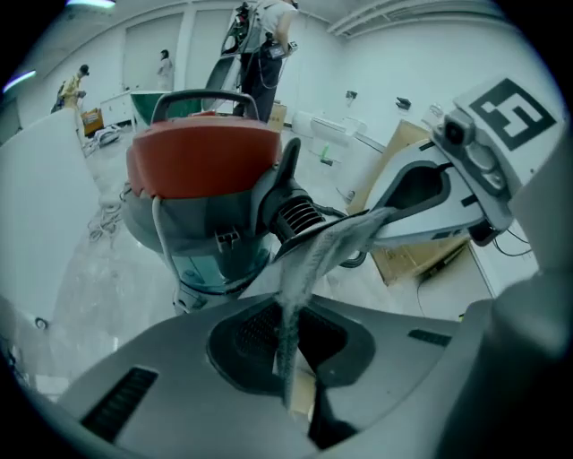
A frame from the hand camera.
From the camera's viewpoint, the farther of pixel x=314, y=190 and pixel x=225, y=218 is pixel x=314, y=190.
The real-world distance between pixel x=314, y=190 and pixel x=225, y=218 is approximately 88cm.
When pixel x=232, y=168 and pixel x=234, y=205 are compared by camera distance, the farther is pixel x=234, y=205.
